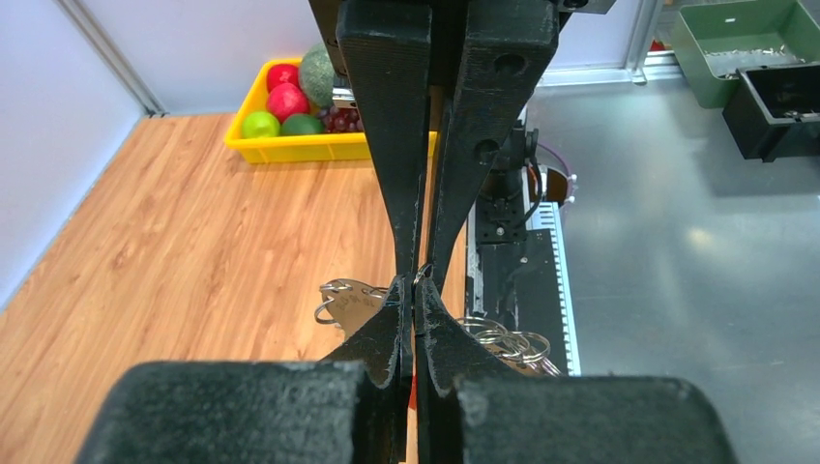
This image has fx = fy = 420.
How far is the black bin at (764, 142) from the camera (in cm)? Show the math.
Real span ≈ 13.9 cm
Edges: (771, 67), (771, 160)
Span in the image = 160 − 67 = 93 px
Depth = focal length × real span ÷ span in the image = 420 × 13.9 ÷ 93 = 62.8 cm
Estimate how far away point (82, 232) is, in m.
0.714
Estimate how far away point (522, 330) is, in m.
0.504
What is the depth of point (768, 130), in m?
0.554
